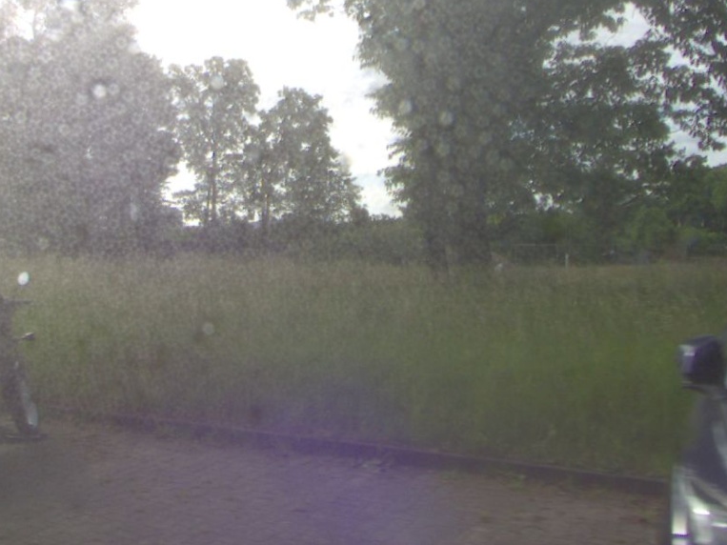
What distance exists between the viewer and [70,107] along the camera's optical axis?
181 ft

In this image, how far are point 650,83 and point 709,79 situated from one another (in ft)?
5.47

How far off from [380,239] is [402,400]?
70758 mm

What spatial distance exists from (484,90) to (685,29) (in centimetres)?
906

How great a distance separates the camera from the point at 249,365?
318 inches

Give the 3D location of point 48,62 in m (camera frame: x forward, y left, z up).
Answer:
(53.05, 18.66, 12.03)

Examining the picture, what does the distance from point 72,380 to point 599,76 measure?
77.6 ft

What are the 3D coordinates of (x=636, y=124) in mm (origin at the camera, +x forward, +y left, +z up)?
(29054, -7672, 4156)

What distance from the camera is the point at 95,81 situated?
5666 centimetres

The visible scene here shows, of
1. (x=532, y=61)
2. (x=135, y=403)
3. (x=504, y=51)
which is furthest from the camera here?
(x=532, y=61)

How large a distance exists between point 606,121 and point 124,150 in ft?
118

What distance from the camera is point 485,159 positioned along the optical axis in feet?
76.2

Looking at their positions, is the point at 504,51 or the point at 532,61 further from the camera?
the point at 532,61

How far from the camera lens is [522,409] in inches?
290

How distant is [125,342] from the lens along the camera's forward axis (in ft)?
28.2

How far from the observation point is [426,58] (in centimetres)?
2140

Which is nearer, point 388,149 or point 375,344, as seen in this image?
point 375,344

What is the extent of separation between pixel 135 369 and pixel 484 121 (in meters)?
15.2

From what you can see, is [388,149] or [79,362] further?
[388,149]

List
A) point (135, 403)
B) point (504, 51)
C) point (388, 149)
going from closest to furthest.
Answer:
1. point (135, 403)
2. point (504, 51)
3. point (388, 149)

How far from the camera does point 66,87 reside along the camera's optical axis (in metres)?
60.9

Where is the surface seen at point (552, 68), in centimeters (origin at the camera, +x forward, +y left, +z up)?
(3066, -570, 615)

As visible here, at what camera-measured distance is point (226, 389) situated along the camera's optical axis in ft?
26.5
